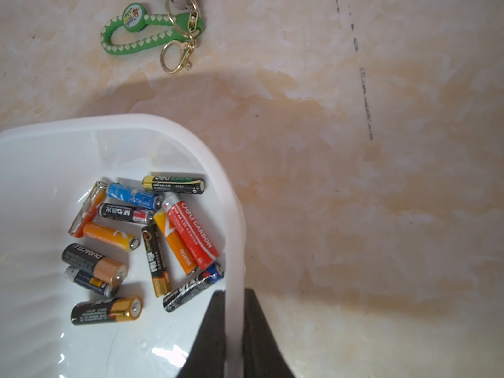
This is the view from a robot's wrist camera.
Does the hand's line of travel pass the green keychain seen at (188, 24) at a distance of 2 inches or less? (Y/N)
N
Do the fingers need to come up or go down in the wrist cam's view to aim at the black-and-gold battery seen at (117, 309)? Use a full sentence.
From the wrist cam's viewpoint, getting the tool on the black-and-gold battery seen at (117, 309) means going down.
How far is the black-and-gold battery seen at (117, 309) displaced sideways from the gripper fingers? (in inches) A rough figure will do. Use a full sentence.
The left/right displacement of the black-and-gold battery seen at (117, 309) relative to the tool tip is 3 inches left.
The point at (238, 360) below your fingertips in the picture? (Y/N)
Y.
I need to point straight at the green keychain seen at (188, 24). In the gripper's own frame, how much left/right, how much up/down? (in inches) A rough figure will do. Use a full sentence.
To center the green keychain seen at (188, 24) on the tool axis, the gripper moves 1 inch left and 5 inches up.
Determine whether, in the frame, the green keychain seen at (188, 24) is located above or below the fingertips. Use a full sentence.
The green keychain seen at (188, 24) appears above the fingertips in the frame.
